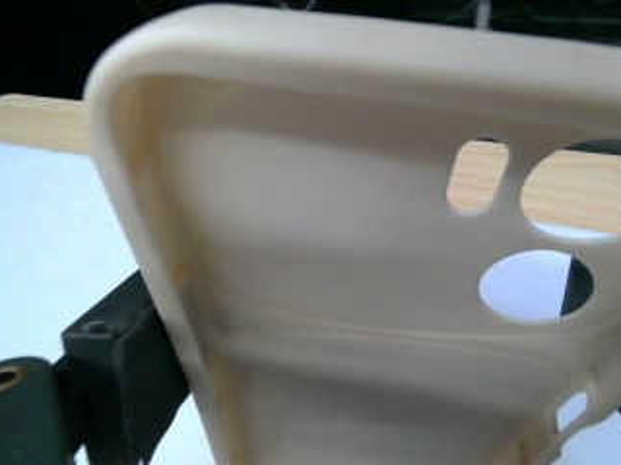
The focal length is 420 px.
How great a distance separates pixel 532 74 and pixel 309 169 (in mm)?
31

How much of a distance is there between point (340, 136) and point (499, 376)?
0.058 meters

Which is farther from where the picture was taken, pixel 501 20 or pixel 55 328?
pixel 501 20

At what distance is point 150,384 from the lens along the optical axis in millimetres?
75

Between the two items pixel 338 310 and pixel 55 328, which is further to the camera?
pixel 55 328

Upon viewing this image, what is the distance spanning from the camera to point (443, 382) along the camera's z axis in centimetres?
8.4

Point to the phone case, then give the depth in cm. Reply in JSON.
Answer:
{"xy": [342, 291], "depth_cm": 7.4}

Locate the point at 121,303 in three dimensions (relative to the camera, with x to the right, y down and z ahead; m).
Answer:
(-0.032, 0.012, 0.075)

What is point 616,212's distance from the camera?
0.280m

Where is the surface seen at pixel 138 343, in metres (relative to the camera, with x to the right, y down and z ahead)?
(-0.028, 0.018, 0.071)

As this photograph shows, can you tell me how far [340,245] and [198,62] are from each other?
0.033m

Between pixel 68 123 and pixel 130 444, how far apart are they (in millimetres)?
491

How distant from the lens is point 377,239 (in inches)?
2.58

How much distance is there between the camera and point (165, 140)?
61 mm

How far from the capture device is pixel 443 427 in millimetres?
94

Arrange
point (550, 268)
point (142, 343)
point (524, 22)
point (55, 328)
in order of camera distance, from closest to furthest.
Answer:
point (142, 343) → point (550, 268) → point (55, 328) → point (524, 22)

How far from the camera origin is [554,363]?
76 millimetres

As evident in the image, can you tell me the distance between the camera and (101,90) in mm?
52
